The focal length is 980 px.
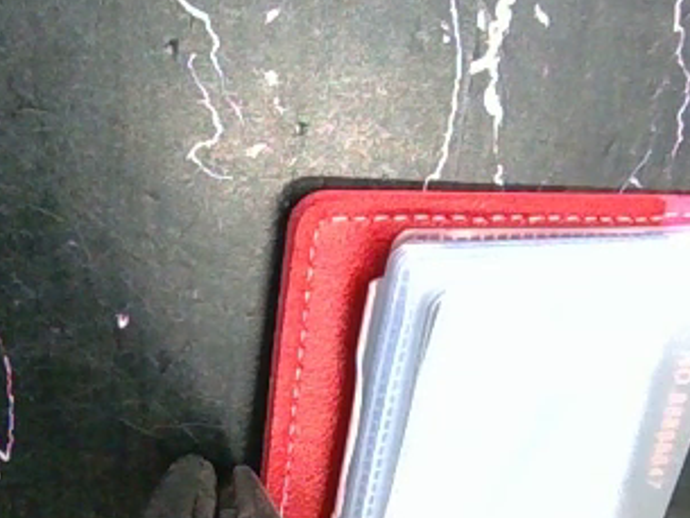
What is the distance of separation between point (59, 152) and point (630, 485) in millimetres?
99

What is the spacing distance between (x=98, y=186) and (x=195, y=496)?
4.2 centimetres

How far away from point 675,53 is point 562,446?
58 mm

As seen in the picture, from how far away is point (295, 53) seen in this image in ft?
0.416

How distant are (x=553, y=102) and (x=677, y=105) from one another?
0.065 ft

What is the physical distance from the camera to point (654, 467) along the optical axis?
0.154 meters

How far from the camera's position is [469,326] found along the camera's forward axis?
13.3cm

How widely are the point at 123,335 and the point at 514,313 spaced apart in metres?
0.053

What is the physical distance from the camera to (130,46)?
4.70 inches

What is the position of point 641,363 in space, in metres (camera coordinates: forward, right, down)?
(0.145, 0.042, 0.015)

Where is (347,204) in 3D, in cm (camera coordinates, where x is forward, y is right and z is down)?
(13.5, 0.0, -0.7)

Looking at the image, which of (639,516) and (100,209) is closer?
(100,209)

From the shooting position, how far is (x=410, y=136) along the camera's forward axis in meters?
0.136

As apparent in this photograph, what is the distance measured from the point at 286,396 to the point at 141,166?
40mm

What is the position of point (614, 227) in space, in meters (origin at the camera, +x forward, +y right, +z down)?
(0.151, 0.039, -0.004)

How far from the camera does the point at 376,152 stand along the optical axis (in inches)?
5.34

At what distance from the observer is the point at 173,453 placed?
5.61 inches

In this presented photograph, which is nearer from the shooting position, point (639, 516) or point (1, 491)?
point (1, 491)

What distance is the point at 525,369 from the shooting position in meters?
0.139

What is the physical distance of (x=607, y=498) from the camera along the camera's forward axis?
0.154m
